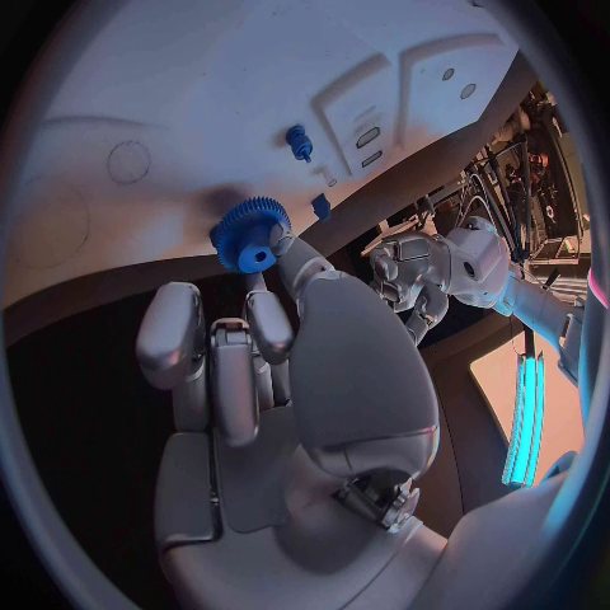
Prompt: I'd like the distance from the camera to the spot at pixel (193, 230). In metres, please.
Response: 0.127 metres.

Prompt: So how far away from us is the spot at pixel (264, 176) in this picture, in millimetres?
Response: 119 millimetres.

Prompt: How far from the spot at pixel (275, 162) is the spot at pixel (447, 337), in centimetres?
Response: 318.2 centimetres.

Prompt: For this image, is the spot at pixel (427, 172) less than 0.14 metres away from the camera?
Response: No.

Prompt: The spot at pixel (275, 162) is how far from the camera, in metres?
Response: 0.110 metres.

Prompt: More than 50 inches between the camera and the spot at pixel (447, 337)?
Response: Yes.

